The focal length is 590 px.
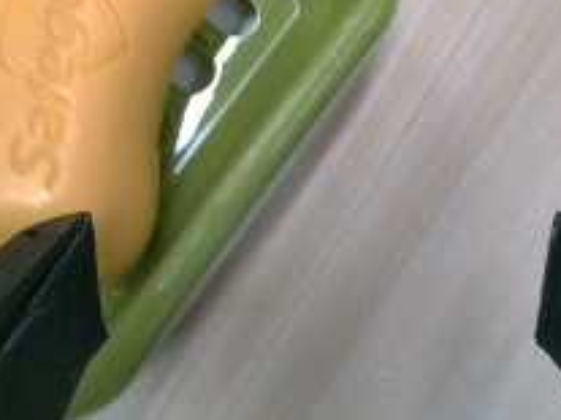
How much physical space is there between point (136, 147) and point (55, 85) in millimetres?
18

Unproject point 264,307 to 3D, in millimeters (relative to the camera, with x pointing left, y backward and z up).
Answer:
(4, -145, -24)

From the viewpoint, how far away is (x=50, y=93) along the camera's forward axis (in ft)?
0.336

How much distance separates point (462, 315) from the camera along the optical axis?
5.97 inches

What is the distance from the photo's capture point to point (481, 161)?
15.5 cm

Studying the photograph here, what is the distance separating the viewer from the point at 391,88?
15.3 cm

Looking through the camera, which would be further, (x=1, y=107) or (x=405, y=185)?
(x=405, y=185)

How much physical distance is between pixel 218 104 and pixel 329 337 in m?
0.063

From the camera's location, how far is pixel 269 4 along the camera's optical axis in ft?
0.469

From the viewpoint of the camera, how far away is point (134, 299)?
0.111m

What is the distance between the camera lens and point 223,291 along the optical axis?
144 mm

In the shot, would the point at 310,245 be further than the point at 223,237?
Yes

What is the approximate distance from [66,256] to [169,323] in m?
0.039

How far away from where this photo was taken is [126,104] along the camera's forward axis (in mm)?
107

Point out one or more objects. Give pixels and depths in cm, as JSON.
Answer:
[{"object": "green soap dish", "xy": [323, 47], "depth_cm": 11.9}]

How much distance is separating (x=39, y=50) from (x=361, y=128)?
80mm

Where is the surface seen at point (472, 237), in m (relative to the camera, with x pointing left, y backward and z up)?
(-0.049, -0.153, -0.007)
